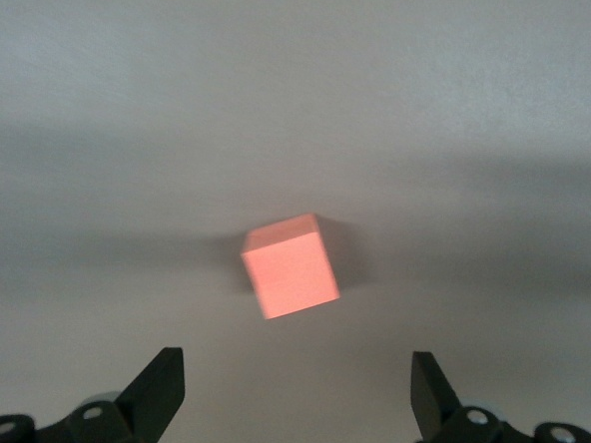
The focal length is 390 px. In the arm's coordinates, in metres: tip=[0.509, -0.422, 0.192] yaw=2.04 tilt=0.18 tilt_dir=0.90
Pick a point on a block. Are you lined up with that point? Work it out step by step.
Block: pixel (291, 267)
Spot straight below the gripper: (295, 264)
Offset right in the image ~ -0.004 m
Offset up in the image ~ -0.003 m
Image right, in the arm's axes = (cos(yaw), sin(yaw)) = (cos(2.04), sin(2.04)) = (-0.452, 0.892)
Image up, in the arm's axes = (-sin(yaw), cos(yaw)) = (-0.892, -0.452)
Move = offset right * image right + offset up * image up = -0.004 * (-0.452, 0.892) + (-0.003) * (-0.892, -0.452) = (0.004, -0.002) m
Goal = tip + move = (0.509, -0.422) + (0.004, -0.002) = (0.513, -0.424) m
Distance to move = sqrt(0.004**2 + (-0.002)**2) = 0.004 m
Lined up (within 0.02 m)? 0.004 < 0.02, so yes
